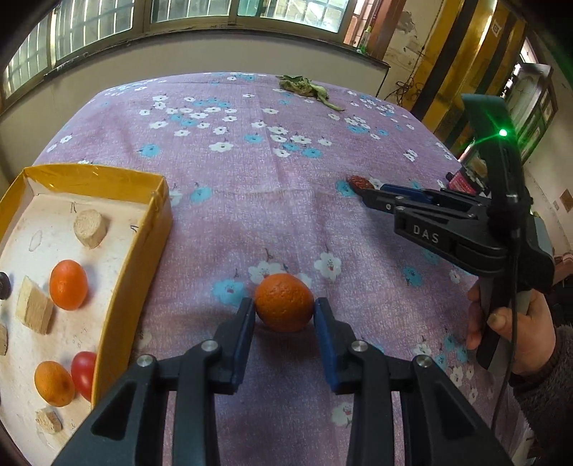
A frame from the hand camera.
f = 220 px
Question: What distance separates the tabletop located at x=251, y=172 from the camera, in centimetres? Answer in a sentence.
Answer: The distance from the camera to the tabletop located at x=251, y=172 comes out to 20.7 cm.

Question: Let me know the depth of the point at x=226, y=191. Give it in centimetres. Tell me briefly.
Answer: The point at x=226, y=191 is at a depth of 18.6 cm.

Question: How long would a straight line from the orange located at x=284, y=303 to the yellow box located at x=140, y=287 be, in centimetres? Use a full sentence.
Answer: The yellow box located at x=140, y=287 lies at a distance from the orange located at x=284, y=303 of about 8.7 cm.

